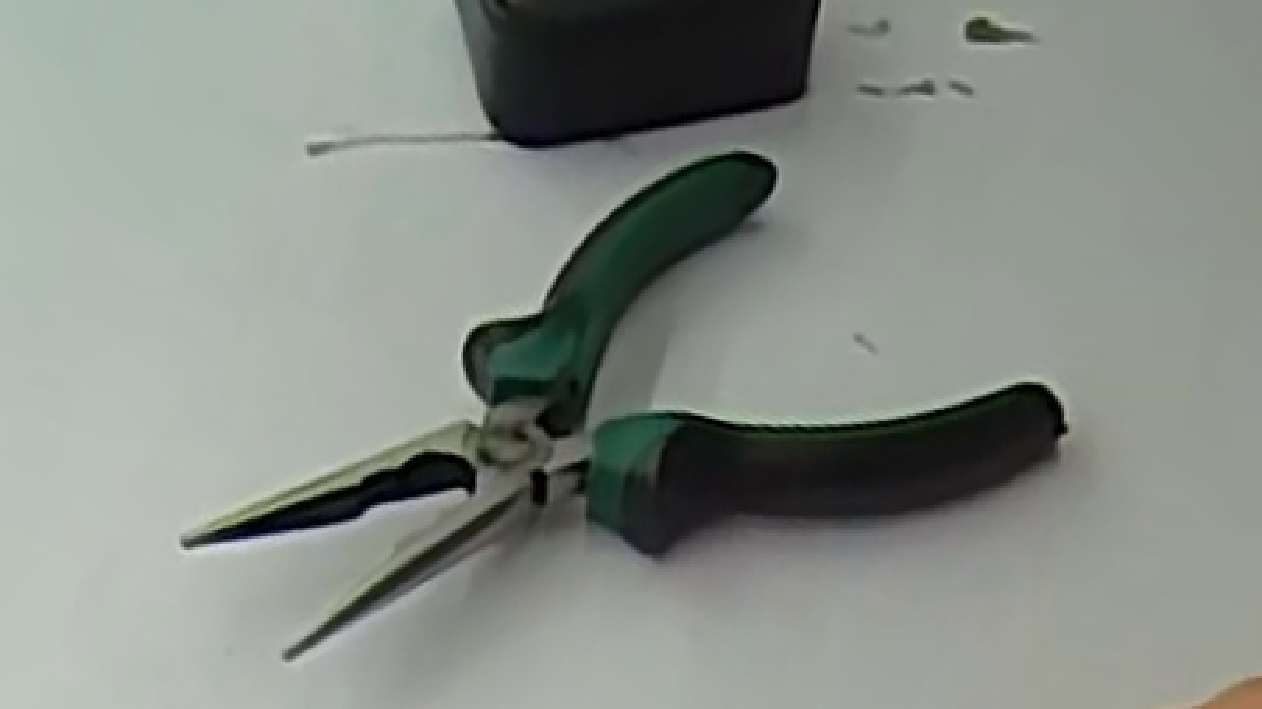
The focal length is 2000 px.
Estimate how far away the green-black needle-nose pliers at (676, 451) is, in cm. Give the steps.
Edges: (295, 640), (1040, 461)
Actual size across the view ≈ 14.1 cm
Size in the image = √((1040 − 295)² + (640 − 461)²) = 766 px
Depth = focal length × actual size ÷ size in the image = 2000 × 14.1 ÷ 766 = 36.8 cm
